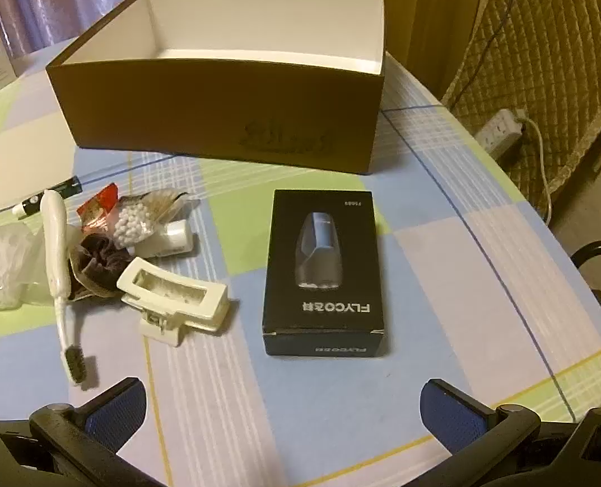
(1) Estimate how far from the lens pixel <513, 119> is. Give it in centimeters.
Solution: roughly 82.6 cm
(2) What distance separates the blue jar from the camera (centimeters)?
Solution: I can't see the blue jar here.
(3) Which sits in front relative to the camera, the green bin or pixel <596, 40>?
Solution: I can't tell, because I don't see any green bin.
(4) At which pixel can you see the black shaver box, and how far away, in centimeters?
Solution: <322, 272>, 28.2 cm
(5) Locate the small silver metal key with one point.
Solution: No small silver metal key in view, so I can't say.
